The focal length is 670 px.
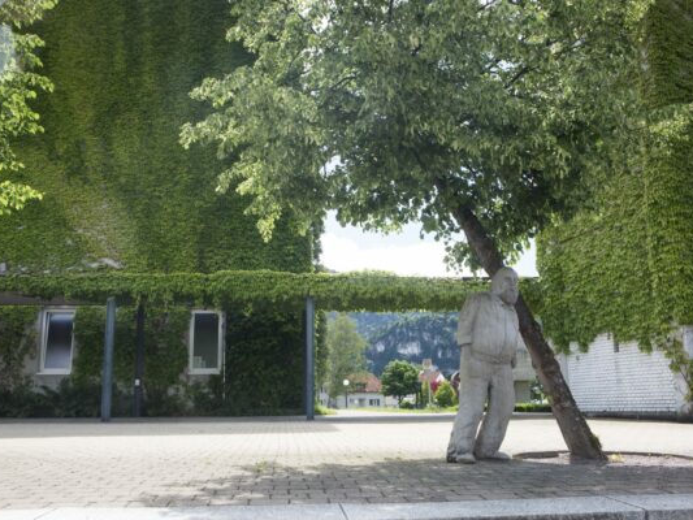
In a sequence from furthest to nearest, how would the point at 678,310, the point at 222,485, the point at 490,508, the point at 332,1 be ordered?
the point at 678,310 > the point at 332,1 > the point at 222,485 > the point at 490,508

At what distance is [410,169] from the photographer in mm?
7316

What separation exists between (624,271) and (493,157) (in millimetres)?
13215

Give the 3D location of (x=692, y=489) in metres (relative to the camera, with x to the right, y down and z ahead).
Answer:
(2.54, 1.68, 4.92)

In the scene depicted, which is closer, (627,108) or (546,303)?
(627,108)

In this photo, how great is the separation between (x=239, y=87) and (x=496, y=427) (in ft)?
15.0

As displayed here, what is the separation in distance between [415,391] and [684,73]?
57.6 metres

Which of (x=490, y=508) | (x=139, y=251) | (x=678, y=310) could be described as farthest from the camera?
(x=139, y=251)

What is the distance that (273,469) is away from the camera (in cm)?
664

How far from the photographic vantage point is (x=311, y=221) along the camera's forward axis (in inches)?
332

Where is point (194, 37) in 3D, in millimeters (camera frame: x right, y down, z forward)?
(-5783, -8479, 25665)

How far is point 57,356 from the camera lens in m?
22.6

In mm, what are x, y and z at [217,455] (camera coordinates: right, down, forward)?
(-1590, 2418, 8339)

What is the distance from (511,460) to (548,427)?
805 centimetres

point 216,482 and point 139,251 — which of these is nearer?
point 216,482

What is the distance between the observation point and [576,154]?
7448 mm

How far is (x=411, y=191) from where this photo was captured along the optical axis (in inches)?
302

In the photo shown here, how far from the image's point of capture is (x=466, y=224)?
8287 mm

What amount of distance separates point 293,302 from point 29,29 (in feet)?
49.7

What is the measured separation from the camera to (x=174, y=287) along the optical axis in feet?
62.4

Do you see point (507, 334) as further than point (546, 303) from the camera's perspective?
No

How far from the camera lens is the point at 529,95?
769cm

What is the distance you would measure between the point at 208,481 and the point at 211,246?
1833 cm
